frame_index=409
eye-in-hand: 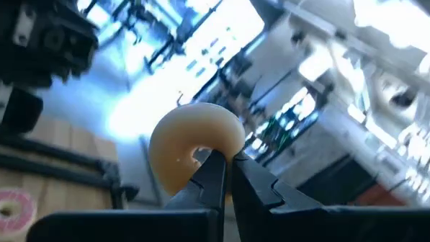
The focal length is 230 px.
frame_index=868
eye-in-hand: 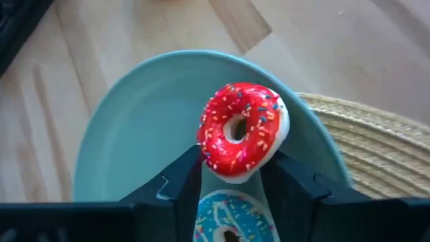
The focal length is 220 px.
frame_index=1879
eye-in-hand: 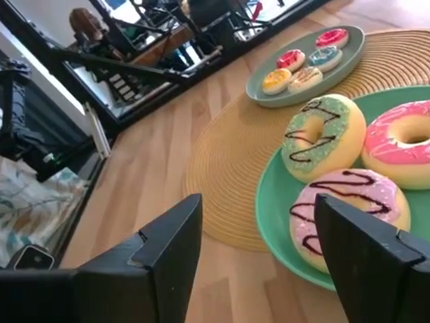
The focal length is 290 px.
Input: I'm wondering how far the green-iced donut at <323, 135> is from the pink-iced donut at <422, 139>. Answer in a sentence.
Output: The distance of the pink-iced donut at <422, 139> from the green-iced donut at <323, 135> is about 0.07 metres.
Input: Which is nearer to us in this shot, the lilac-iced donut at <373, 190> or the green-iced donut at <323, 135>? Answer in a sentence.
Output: Checking the lilac-iced donut at <373, 190> against the green-iced donut at <323, 135>, the one with less depth is the lilac-iced donut.
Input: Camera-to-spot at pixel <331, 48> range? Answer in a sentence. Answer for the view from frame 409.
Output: Along the camera's viewing axis, the spot at pixel <331, 48> is 3.84 metres out.
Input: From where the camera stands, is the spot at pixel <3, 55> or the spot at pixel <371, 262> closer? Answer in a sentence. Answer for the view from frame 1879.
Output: Weighing the spot at pixel <3, 55> against the spot at pixel <371, 262> for camera distance, the nearer is the spot at pixel <371, 262>.
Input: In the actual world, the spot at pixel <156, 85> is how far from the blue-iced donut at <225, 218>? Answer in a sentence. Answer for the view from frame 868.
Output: The distance from the spot at pixel <156, 85> to the blue-iced donut at <225, 218> is 0.09 metres.
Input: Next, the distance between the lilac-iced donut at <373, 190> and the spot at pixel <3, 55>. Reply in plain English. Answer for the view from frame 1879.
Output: Straight-line distance, the lilac-iced donut at <373, 190> to the spot at pixel <3, 55>: 4.12 metres.
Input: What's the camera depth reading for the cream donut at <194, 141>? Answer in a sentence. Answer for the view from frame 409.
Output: The z-distance from the camera to the cream donut at <194, 141> is 0.11 metres.
